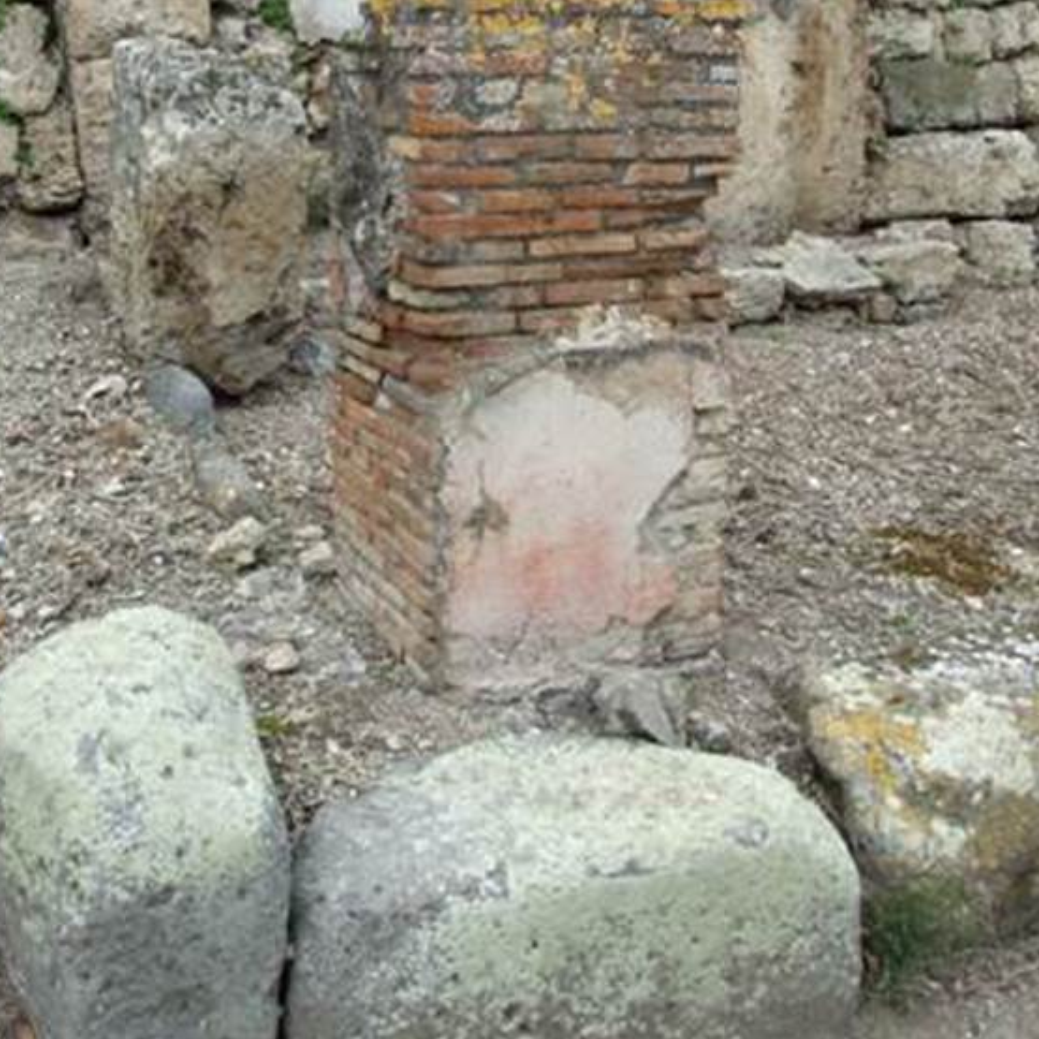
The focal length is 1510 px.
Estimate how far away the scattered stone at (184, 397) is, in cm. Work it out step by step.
Endpoints: (147, 396), (213, 396)
Actual size ≈ 19.7 cm
Size in pixels = 213 - 147 = 66 px
Distance = focal length * actual size / size in pixels = 1510 * 19.7 / 66 = 450.7 cm
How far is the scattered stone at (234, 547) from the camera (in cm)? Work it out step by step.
Endpoints: (208, 544), (267, 544)
Actual size ≈ 14.6 cm
Size in pixels = 267 - 208 = 59 px
Distance = focal length * actual size / size in pixels = 1510 * 14.6 / 59 = 373.7 cm
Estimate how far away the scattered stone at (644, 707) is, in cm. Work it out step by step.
Endpoints: (592, 705), (684, 705)
Actual size ≈ 20.0 cm
Size in pixels = 684 - 592 = 92 px
Distance = focal length * actual size / size in pixels = 1510 * 20.0 / 92 = 328.3 cm
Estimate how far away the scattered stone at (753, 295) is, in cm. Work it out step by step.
Endpoints: (723, 295), (785, 295)
Actual size ≈ 25.6 cm
Size in pixels = 785 - 723 = 62 px
Distance = focal length * actual size / size in pixels = 1510 * 25.6 / 62 = 623.5 cm
